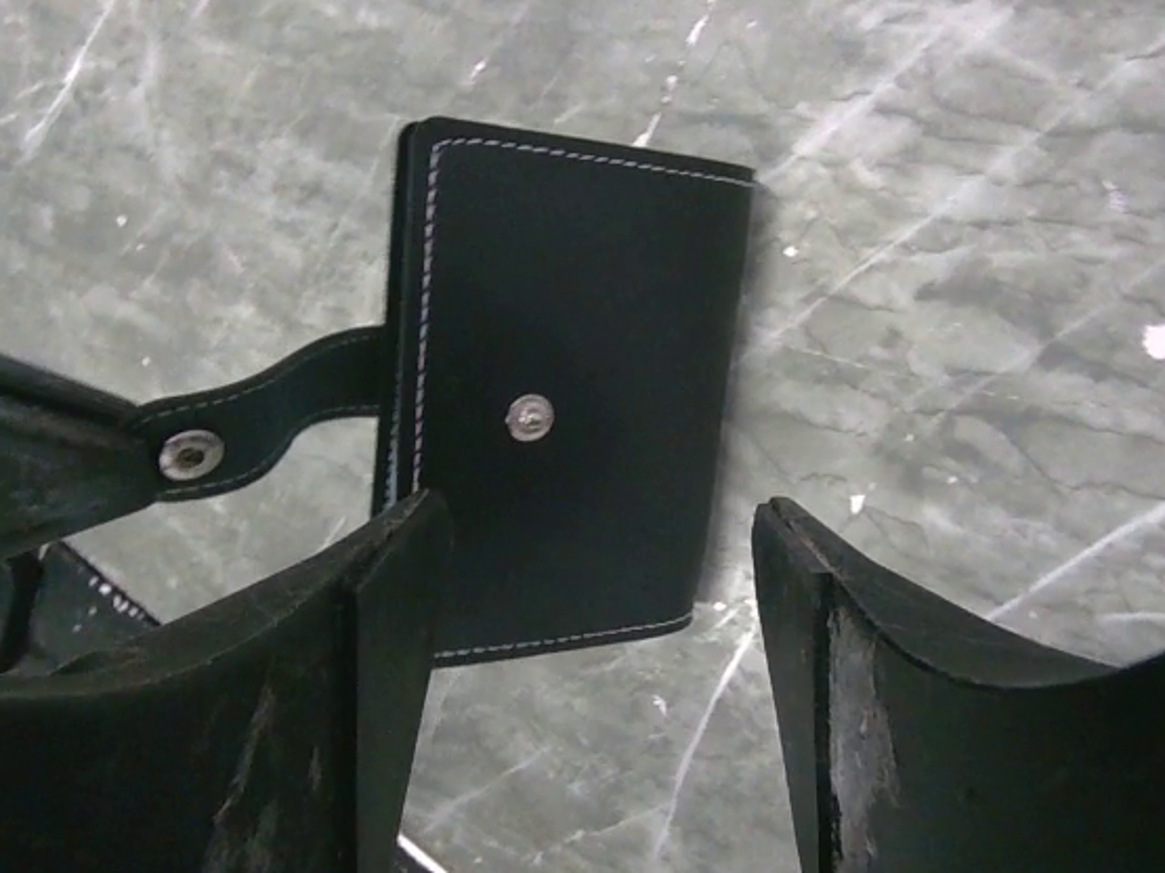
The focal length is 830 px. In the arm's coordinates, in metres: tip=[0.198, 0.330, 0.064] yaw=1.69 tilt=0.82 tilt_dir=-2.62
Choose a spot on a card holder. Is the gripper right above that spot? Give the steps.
Card holder: pixel (567, 269)
Going straight down, the gripper lands at: (675, 469)
Gap right in the image ≈ -0.013 m
Gap up in the image ≈ 0.042 m
Image right, in the arm's axes = (cos(yaw), sin(yaw)) = (cos(1.69), sin(1.69)) = (-0.119, 0.993)
Image up, in the arm's axes = (-sin(yaw), cos(yaw)) = (-0.993, -0.119)
Move = gap right * image right + gap up * image up = -0.013 * (-0.119, 0.993) + 0.042 * (-0.993, -0.119) = (-0.040, -0.018) m
Goal = tip + move = (0.198, 0.330) + (-0.040, -0.018) = (0.158, 0.312) m
Distance to move = sqrt((-0.040)^2 + (-0.018)^2) = 0.044 m
Lined up (within 0.02 m)? 0.044 >= 0.02, so no
